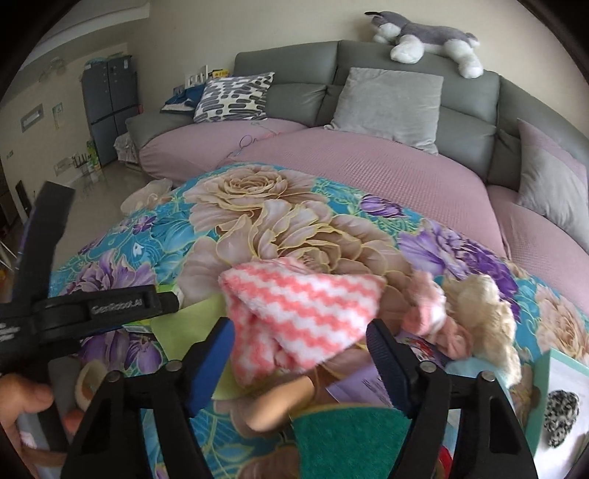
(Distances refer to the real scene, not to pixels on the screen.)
Q: What's the length of the vector from the point at (392, 194) to the point at (158, 279)? A rough figure will do.
A: That's roughly 40 cm.
Q: What's the camera's distance to the point at (144, 144)? A rough figure will do.
A: Estimated at 93 cm.
Q: Please identify which of the point at (323, 90) and the point at (392, 194) is nearest the camera.
A: The closer one is the point at (392, 194).
Q: Tell me if the point at (371, 292) is nearer to the camera than 10 cm. Write 1 for yes and 0 for no.
A: 0
